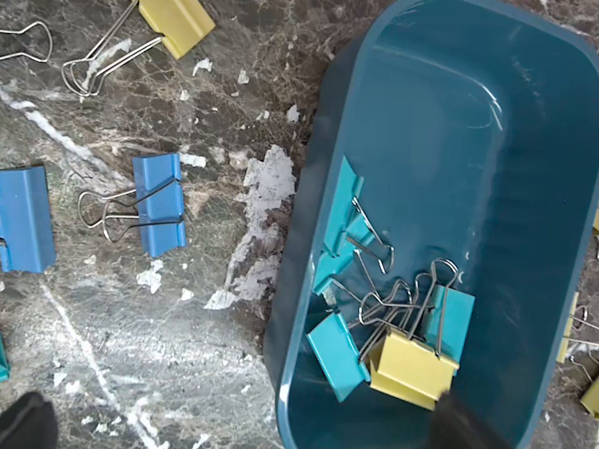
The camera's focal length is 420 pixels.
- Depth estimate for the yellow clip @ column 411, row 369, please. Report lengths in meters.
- The depth is 0.284 m.
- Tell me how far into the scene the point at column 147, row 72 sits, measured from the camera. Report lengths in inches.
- Close to 8.6 in.
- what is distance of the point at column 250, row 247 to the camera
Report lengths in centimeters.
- Depth: 26.2 cm.
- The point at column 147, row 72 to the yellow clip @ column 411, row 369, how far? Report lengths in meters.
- Straight line: 0.233 m.
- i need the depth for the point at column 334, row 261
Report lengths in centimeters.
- I'd say 26.7 cm.
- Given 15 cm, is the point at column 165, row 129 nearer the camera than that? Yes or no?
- No
